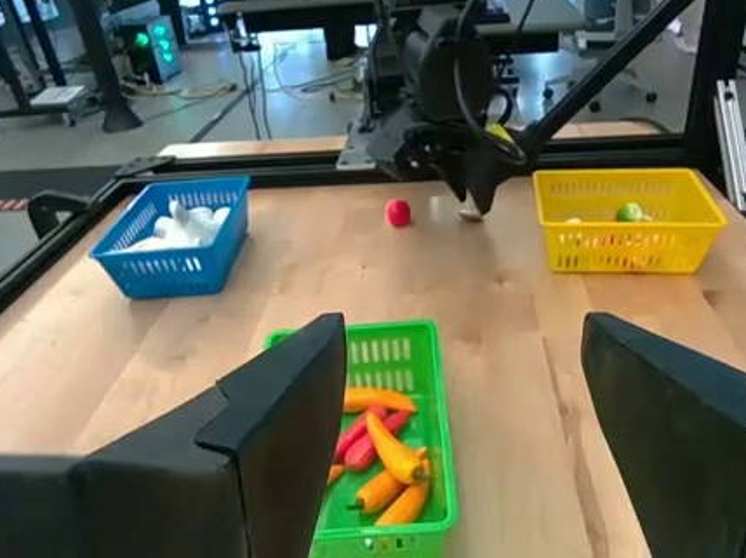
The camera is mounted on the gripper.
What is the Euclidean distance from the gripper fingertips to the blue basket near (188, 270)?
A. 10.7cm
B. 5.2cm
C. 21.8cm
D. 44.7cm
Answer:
D
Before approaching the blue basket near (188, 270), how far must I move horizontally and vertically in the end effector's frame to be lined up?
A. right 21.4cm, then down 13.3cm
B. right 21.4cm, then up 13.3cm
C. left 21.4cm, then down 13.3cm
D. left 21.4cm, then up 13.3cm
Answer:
C
